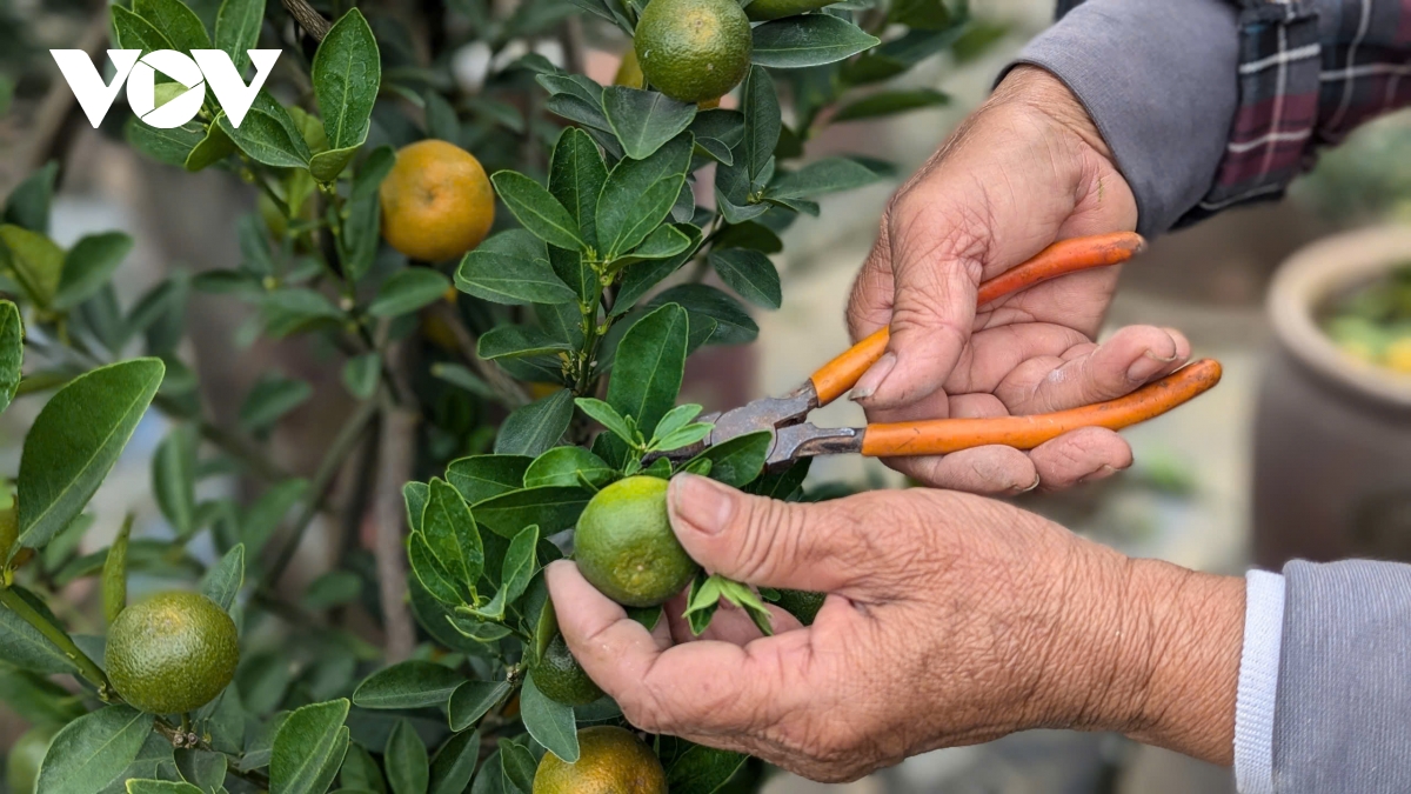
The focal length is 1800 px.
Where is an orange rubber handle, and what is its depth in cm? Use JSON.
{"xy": [1040, 424], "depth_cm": 49.8}
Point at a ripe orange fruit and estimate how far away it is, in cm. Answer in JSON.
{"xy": [436, 201], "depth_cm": 51.3}
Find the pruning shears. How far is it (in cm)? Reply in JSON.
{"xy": [953, 431], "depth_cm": 49.1}
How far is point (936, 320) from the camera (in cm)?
49.4
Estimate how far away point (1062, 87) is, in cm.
57.9
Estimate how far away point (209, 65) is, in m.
0.444
